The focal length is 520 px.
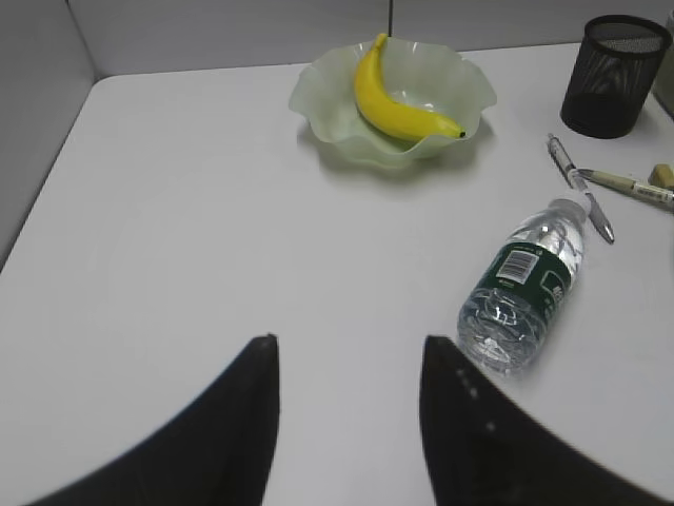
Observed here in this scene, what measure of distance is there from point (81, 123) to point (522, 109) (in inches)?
20.52

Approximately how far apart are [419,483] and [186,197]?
1.121 ft

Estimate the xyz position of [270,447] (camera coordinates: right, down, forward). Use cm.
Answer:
(-1.4, 4.4, 10.8)

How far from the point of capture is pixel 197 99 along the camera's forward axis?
649 millimetres

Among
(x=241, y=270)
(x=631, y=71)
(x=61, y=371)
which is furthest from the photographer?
(x=631, y=71)

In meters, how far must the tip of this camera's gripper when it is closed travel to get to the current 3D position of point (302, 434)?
0.256

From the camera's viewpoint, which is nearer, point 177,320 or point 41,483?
point 41,483

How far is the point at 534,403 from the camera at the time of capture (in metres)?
0.362

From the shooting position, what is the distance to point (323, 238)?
18.74 inches

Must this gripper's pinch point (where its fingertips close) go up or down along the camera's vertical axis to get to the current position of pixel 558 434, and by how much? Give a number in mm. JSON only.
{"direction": "down", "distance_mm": 98}

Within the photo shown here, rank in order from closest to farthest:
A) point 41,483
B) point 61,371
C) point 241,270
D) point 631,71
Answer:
point 41,483
point 61,371
point 241,270
point 631,71

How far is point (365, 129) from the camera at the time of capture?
58.8cm

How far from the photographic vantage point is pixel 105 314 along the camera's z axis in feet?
1.407

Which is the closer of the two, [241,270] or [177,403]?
[177,403]

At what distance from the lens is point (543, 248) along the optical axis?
0.385m

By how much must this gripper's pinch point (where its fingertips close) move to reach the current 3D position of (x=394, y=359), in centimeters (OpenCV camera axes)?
(4.0, 5.9, 26.9)

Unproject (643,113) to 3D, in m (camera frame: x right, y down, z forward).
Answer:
(0.346, -0.136, 0.589)

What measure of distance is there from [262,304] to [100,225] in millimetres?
194

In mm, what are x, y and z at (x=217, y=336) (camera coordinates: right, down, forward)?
(-94, 81, 409)

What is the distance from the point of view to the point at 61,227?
502mm

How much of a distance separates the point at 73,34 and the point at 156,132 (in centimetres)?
17.6

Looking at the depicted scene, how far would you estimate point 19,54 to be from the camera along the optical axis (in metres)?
0.529

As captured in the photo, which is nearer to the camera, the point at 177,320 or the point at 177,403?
the point at 177,403

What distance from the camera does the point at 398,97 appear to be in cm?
62.5

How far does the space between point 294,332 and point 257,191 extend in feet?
0.572

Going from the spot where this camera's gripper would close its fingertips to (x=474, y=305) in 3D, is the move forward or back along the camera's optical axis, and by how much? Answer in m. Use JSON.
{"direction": "forward", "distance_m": 0.248}

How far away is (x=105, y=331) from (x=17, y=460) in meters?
0.104
